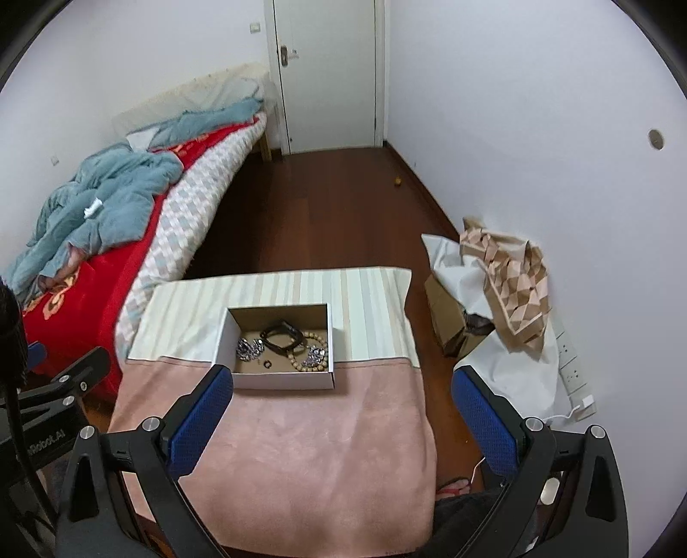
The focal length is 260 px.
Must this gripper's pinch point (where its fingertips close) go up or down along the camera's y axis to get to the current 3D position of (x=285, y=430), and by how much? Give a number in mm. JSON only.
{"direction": "down", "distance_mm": 173}

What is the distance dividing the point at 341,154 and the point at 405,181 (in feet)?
2.337

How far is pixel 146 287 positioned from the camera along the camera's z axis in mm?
527

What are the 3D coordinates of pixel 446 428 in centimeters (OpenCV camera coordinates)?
(34.0, 44.0, 72.3)

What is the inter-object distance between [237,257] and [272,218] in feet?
1.151

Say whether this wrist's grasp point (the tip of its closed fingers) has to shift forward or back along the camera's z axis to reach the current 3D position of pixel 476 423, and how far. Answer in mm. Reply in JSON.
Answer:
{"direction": "back", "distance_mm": 46}

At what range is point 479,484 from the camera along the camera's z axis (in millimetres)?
575

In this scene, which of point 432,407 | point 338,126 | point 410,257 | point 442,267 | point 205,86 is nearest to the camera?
point 432,407

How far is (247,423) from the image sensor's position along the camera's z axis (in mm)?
360

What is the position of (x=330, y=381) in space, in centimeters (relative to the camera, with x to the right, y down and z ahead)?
(-1.5, 13.0, 37.1)

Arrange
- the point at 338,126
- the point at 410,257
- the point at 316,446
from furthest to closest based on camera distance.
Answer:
the point at 338,126, the point at 410,257, the point at 316,446

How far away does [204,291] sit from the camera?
0.538 metres

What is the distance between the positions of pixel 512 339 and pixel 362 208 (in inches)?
44.60

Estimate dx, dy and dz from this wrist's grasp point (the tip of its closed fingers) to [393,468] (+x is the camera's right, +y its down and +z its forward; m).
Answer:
(0.073, 0.216, 0.185)

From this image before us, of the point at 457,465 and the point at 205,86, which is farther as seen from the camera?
the point at 205,86

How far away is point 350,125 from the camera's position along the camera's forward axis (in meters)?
2.024

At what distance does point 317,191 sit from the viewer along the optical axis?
1.666 meters

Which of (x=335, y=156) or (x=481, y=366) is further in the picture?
(x=335, y=156)

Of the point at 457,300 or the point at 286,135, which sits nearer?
the point at 457,300

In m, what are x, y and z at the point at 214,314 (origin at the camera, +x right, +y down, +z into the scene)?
(-0.254, 0.045, 0.490)

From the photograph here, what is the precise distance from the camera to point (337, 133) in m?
2.071

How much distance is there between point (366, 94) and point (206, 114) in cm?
132.2

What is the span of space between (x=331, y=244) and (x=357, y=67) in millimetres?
1637

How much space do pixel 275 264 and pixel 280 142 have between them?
149.9 centimetres

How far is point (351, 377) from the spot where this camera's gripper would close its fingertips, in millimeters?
299

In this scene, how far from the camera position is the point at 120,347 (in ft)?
1.390

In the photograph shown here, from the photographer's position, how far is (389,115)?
1.862m
